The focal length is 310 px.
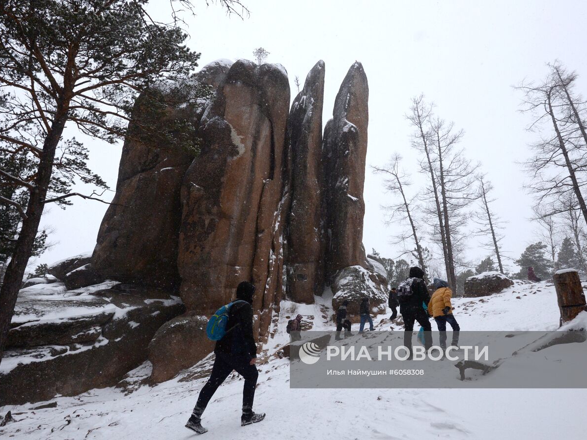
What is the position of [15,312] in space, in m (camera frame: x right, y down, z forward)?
(-9.23, 3.05, 10.27)

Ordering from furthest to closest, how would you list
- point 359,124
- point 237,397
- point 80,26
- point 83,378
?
point 359,124 → point 83,378 → point 80,26 → point 237,397

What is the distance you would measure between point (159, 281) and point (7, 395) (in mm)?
7032

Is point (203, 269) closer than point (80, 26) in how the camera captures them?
No

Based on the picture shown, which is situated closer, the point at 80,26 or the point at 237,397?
the point at 237,397

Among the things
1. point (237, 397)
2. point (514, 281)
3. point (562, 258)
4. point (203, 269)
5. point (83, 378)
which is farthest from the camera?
point (562, 258)

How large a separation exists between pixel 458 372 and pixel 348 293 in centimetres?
1039

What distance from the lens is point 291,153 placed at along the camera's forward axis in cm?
1912

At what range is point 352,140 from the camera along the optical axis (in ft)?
64.9

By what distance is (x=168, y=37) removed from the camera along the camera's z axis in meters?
7.79

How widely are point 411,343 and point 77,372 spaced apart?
36.1ft

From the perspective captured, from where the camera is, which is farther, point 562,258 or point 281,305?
point 562,258

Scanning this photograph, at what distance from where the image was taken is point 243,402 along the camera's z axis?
13.0 feet

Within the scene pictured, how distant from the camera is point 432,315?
20.5ft

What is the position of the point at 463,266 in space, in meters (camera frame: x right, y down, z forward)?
(10.78, 2.93, 19.98)

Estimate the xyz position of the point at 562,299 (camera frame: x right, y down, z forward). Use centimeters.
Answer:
(491, 145, 579)

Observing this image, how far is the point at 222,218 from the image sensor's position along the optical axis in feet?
47.1

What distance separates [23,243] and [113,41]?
17.8 ft

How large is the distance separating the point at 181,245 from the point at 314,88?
12969mm

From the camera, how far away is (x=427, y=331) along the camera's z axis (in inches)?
245

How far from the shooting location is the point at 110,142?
8.70 meters

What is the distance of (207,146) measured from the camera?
50.4 ft

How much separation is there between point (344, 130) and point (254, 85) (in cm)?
629
